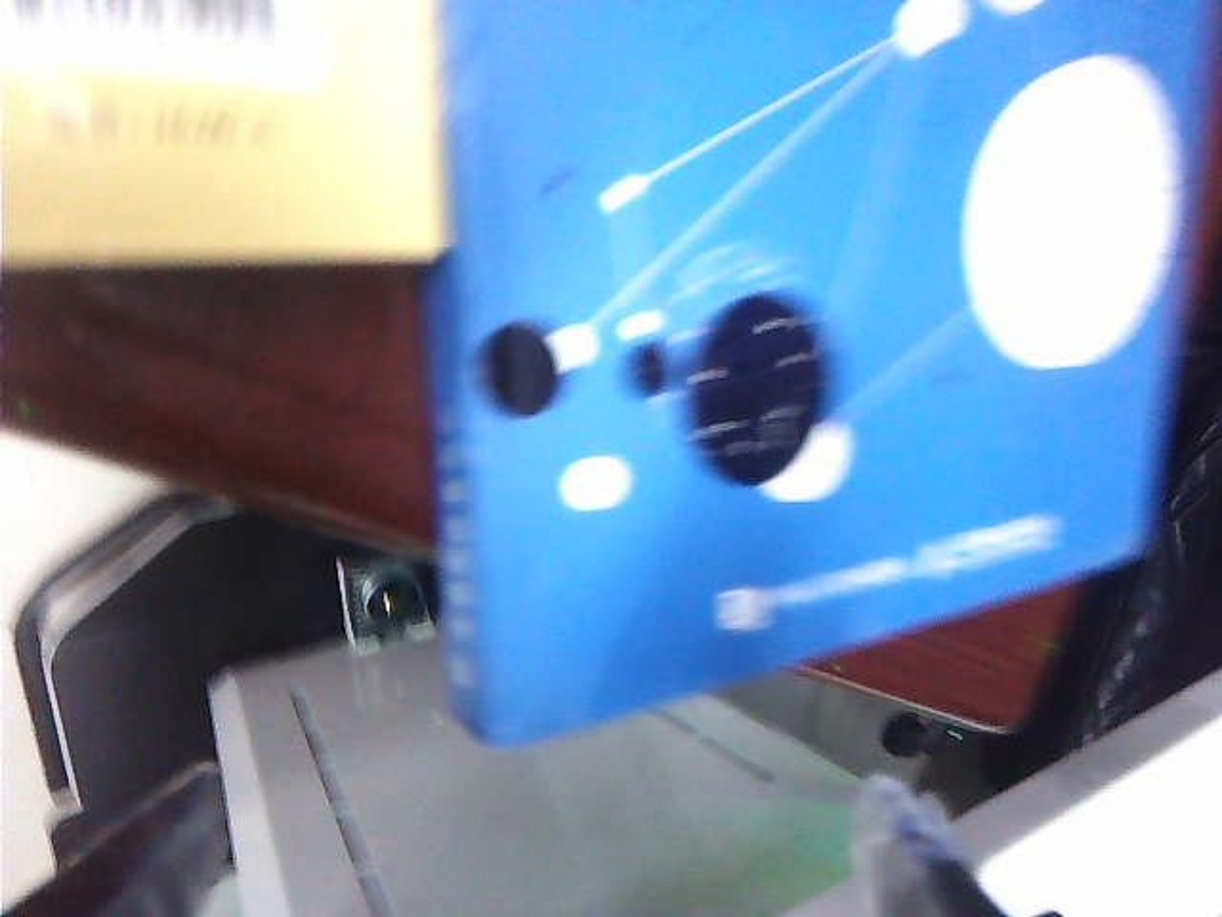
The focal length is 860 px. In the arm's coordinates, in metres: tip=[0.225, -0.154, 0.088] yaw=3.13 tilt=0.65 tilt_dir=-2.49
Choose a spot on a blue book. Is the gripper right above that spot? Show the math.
Blue book: at (802, 344)
Where the gripper would land: (441, 698)
Error right in the picture: about 0.058 m
Error up in the picture: about 0.052 m
Picture right, in the arm's axes = (cos(yaw), sin(yaw)) = (cos(3.13), sin(3.13)) = (-1.000, 0.012)
Picture up, in the arm's axes = (-sin(yaw), cos(yaw)) = (-0.012, -1.000)
Move = error right * picture right + error up * picture up = 0.058 * (-1.000, 0.012) + 0.052 * (-0.012, -1.000) = (-0.059, -0.051) m
New position = tip + move = (0.225, -0.154) + (-0.059, -0.051) = (0.166, -0.205) m
Length of the move = sqrt((-0.059)^2 + (-0.051)^2) = 0.078 m
Lined up (within 0.02 m)? 0.078 >= 0.02, so no
